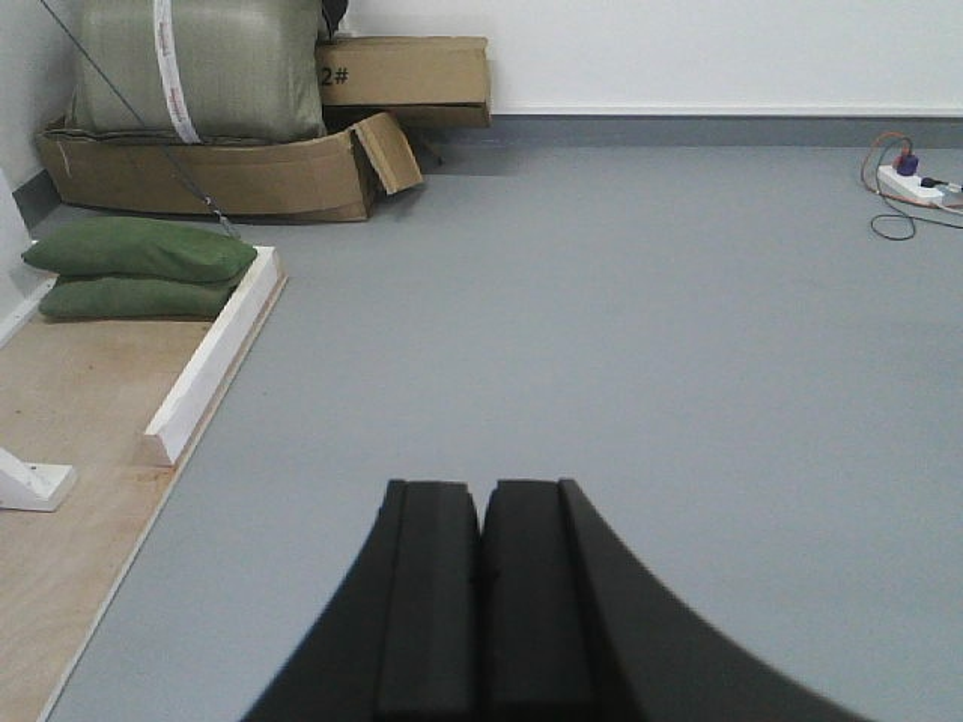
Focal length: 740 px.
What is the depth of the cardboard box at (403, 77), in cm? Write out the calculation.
True size ≈ 25.6 cm
Opposite edges: (403, 38), (403, 124)
Size in pixels = 124 − 38 = 86 px
Distance from the camera = focal length × true size ÷ size in pixels = 740 × 25.6 ÷ 86 = 220.3 cm
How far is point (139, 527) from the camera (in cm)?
125.7
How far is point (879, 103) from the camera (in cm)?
238.1
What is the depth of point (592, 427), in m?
1.44
